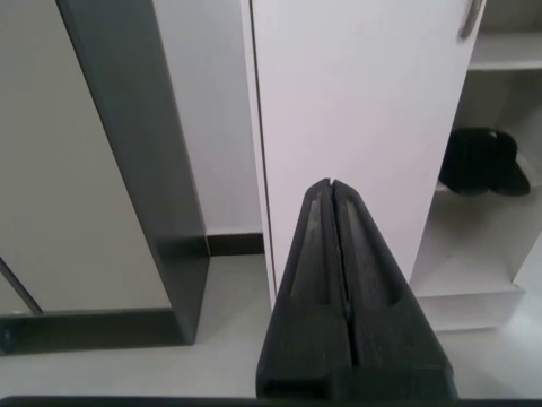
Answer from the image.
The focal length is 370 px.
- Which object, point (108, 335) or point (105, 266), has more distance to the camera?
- point (108, 335)
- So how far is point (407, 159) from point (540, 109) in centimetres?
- about 31.8cm
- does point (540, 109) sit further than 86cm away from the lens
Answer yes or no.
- no
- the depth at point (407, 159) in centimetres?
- about 47.6cm
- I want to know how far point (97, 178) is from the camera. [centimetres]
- about 49.9cm
